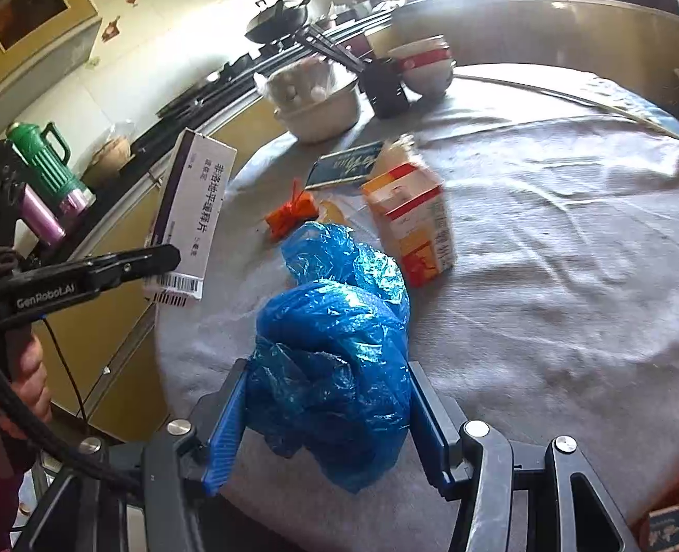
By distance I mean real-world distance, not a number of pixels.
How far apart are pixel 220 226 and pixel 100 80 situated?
3.221ft

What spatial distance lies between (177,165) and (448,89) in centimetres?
55.4

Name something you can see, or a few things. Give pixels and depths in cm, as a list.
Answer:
- crumpled blue plastic bag [334, 346]: 9.5 cm

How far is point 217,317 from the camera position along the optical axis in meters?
0.339

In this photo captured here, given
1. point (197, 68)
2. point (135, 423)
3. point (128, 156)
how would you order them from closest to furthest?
point (135, 423), point (128, 156), point (197, 68)

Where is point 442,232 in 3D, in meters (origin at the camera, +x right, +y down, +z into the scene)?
(0.077, -0.032, 0.227)

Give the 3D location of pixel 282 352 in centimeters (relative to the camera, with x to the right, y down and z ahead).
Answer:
(-1.8, 2.4, 9.8)

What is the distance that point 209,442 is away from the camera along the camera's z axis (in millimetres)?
69

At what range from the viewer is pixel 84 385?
517 millimetres

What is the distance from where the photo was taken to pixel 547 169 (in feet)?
0.909

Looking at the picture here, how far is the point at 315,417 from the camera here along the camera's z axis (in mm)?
90

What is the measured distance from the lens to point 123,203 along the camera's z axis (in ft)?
1.780

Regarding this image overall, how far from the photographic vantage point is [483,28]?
100.4cm

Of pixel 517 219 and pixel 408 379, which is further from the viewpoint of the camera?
pixel 517 219

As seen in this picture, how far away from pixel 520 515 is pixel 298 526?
13.7cm

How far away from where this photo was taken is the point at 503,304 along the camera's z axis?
21.0 cm

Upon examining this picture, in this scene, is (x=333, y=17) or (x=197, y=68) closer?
(x=197, y=68)

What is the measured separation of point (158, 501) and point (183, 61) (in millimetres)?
1493
